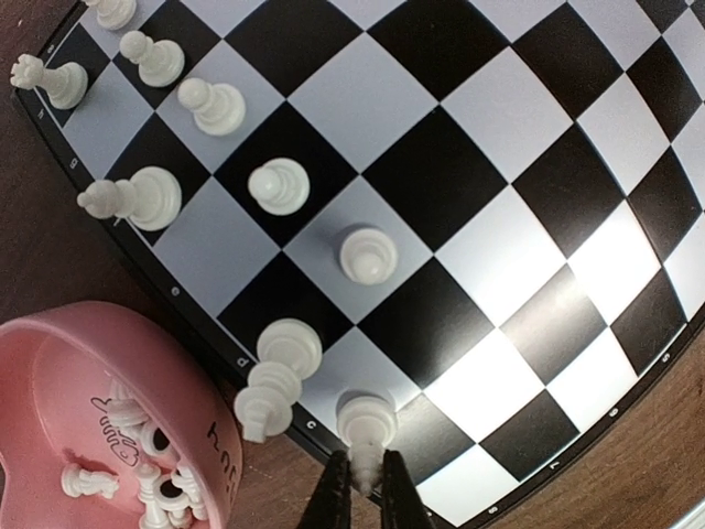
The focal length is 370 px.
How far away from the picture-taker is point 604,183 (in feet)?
0.33

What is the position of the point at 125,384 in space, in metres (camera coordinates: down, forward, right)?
(0.032, 0.091, -0.070)

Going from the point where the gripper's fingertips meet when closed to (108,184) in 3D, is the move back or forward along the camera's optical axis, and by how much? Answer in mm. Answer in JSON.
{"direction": "back", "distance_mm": 18}

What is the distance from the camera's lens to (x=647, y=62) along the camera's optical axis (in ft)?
0.30

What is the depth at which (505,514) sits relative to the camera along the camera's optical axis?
0.13m

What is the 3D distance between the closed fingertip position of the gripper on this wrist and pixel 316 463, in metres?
0.06

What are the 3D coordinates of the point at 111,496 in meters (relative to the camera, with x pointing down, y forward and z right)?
(0.109, 0.131, -0.124)

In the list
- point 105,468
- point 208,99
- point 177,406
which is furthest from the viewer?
point 105,468

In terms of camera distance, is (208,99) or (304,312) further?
(304,312)

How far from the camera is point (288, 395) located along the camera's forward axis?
0.08m

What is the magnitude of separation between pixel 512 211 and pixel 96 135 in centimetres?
14.1

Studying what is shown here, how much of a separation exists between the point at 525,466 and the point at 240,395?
113 millimetres

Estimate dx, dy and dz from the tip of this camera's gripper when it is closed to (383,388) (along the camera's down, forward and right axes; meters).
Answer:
(-0.017, 0.022, 0.006)

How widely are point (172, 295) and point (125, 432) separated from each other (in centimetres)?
6.7

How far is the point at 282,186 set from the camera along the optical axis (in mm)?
97

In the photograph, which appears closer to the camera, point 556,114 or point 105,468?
point 556,114

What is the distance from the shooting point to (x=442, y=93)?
0.320ft

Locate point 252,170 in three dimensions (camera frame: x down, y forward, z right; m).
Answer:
(-0.031, 0.103, -0.032)

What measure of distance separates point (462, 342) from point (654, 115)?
0.11 meters

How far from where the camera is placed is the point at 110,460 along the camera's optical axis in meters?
0.13

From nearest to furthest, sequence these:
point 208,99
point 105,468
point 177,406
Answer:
point 208,99 → point 177,406 → point 105,468

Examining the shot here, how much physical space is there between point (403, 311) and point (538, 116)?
74mm

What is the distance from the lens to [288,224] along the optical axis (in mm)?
106

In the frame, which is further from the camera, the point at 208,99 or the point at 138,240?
the point at 138,240

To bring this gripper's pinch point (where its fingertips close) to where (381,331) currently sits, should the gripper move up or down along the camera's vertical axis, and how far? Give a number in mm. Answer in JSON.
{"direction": "up", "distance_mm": 36}

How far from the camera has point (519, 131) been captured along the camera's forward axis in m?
0.10

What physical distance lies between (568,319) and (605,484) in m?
0.12
